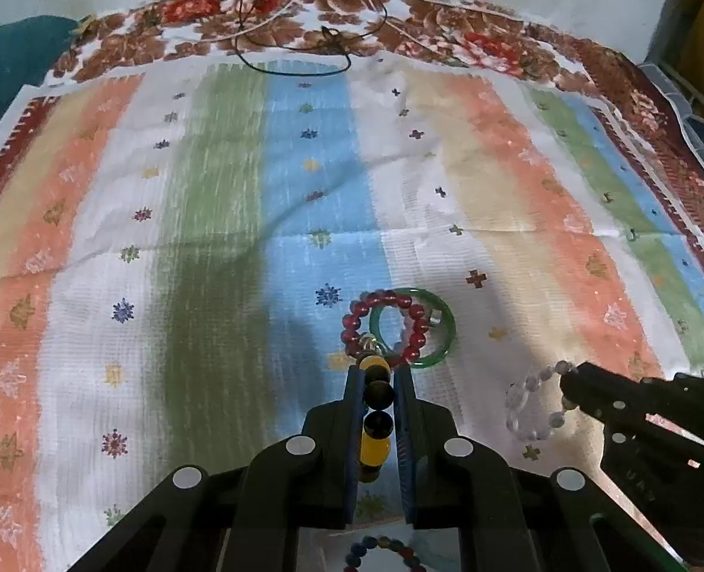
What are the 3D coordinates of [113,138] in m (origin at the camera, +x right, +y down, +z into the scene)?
(-0.330, -0.199, 0.392)

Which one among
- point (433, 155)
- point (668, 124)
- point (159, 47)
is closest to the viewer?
point (433, 155)

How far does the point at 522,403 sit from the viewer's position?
0.280 meters

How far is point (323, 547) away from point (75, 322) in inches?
10.95

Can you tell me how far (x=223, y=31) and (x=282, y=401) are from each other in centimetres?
69.0

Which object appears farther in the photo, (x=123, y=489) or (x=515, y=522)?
(x=123, y=489)

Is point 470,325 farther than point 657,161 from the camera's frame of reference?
No

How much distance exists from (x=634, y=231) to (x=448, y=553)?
52.9cm

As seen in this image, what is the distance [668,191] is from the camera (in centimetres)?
56.4

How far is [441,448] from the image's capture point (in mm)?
75

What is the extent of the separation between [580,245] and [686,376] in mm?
291

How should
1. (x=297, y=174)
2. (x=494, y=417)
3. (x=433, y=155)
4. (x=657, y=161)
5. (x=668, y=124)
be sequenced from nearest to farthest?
(x=494, y=417) < (x=297, y=174) < (x=433, y=155) < (x=657, y=161) < (x=668, y=124)

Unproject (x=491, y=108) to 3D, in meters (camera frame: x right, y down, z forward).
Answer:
(0.238, -0.310, 0.547)

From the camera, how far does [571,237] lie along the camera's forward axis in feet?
1.322

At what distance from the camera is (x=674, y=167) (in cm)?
63.4

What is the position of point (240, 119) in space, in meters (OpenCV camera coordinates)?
(-0.151, -0.220, 0.433)

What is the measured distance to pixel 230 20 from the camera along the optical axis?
58.1 cm

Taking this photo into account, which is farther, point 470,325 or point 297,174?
point 297,174

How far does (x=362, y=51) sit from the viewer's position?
584 millimetres

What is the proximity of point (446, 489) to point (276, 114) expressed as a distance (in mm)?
483

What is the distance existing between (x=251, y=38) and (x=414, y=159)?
441mm

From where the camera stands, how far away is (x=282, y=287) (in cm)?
31.4

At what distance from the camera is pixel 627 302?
36.4 cm
